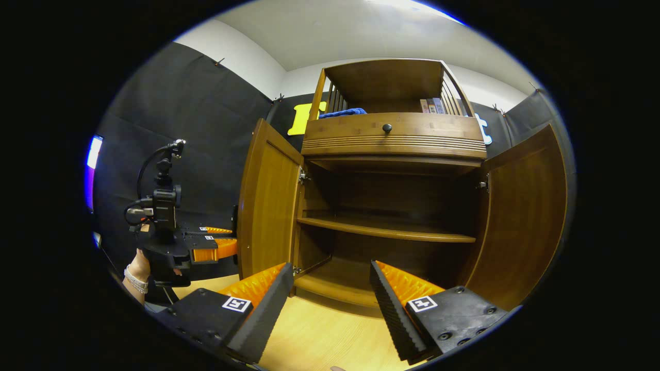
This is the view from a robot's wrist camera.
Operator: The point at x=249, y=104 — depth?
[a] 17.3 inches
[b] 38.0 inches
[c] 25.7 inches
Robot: [b] 38.0 inches
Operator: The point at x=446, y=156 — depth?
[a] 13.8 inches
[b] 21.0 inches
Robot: [a] 13.8 inches
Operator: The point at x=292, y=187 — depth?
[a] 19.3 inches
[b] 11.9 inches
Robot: [a] 19.3 inches
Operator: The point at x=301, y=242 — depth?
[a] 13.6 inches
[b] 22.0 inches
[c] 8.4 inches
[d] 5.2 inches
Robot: [b] 22.0 inches
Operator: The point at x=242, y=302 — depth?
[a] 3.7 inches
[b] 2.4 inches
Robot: [b] 2.4 inches
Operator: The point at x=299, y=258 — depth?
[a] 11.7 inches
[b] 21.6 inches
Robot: [b] 21.6 inches
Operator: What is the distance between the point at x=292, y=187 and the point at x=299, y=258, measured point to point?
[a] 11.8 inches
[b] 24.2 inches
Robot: [a] 11.8 inches
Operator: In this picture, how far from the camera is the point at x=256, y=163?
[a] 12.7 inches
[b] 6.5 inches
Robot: [a] 12.7 inches
